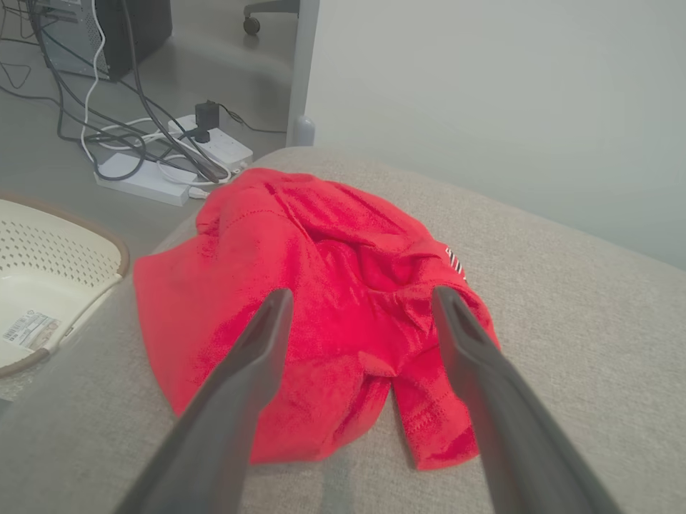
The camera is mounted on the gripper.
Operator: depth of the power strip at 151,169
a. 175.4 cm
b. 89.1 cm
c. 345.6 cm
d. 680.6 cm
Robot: b
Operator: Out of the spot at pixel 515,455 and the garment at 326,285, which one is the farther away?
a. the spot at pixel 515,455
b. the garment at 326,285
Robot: b
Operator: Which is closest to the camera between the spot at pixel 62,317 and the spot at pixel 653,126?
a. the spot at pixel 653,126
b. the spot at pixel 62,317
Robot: a
